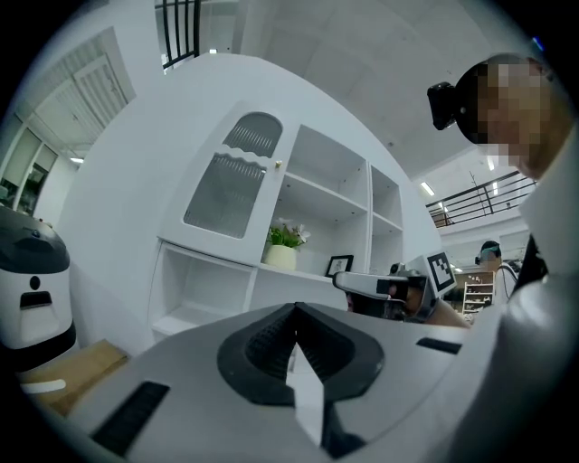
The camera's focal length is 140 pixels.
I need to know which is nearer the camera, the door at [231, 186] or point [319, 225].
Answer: The door at [231, 186] is nearer.
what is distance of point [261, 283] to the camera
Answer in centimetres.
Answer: Close to 58.8 centimetres.
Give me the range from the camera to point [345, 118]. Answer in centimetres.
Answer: It's roughly 112.7 centimetres from the lens.
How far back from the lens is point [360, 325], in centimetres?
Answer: I'd say 6.8 centimetres.
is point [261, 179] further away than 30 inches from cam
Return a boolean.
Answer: false
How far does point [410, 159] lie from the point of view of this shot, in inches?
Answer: Somewhere near 137.6 inches.
